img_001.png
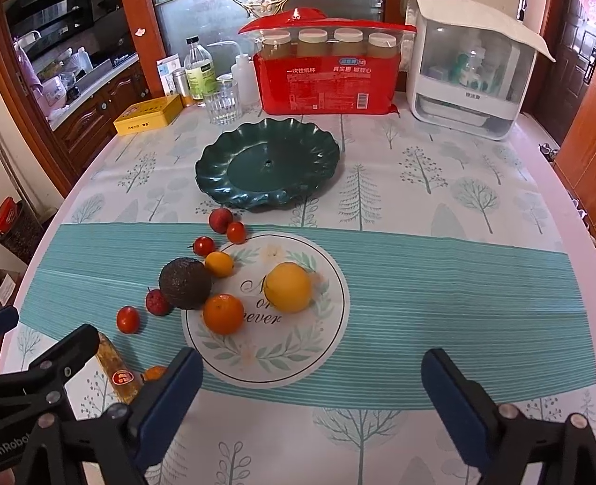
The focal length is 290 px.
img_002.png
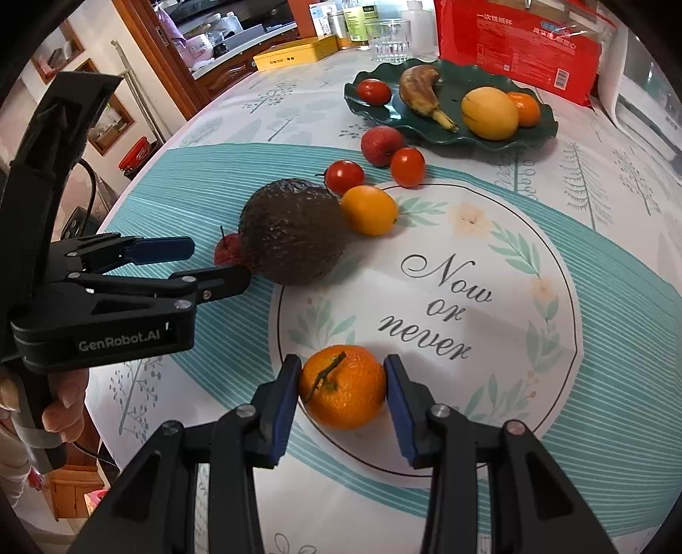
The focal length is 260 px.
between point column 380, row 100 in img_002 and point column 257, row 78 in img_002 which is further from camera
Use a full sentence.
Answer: Between point column 380, row 100 in img_002 and point column 257, row 78 in img_002, the object deeper in the scene is point column 257, row 78 in img_002.
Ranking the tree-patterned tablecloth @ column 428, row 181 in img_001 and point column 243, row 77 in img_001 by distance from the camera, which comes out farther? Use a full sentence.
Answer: Comparing how far the tree-patterned tablecloth @ column 428, row 181 in img_001 and point column 243, row 77 in img_001 are from the camera, the farther is point column 243, row 77 in img_001.
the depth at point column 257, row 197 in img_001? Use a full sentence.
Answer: Point column 257, row 197 in img_001 has a depth from the camera of 41.7 cm.
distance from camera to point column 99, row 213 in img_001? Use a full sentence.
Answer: The z-distance from the camera to point column 99, row 213 in img_001 is 46.5 cm.
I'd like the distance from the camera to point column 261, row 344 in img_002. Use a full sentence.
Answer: The camera is separated from point column 261, row 344 in img_002 by 15.4 cm.
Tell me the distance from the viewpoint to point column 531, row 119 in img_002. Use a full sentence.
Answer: Point column 531, row 119 in img_002 appears at a camera distance of 16.5 cm.
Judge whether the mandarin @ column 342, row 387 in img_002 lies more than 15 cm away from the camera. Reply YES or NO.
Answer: NO
